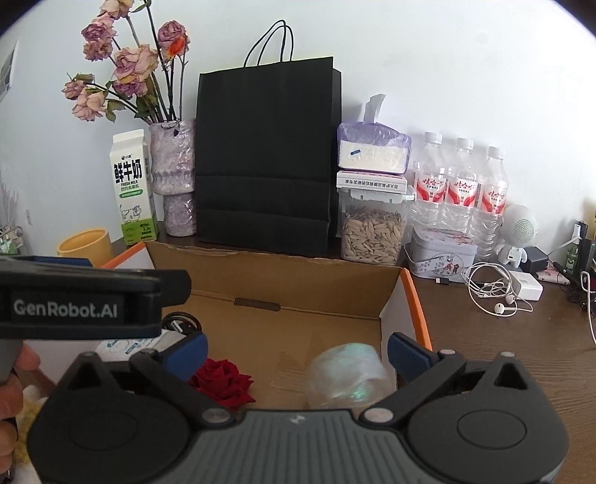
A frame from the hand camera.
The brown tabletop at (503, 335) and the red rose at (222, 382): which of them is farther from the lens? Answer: The brown tabletop
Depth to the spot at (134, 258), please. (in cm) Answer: 30.9cm
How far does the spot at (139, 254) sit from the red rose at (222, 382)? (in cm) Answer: 22.2cm
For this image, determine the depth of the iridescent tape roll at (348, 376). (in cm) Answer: 17.0cm
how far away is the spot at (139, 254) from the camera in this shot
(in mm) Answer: 318mm
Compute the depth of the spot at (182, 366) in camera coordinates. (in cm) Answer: 9.8cm
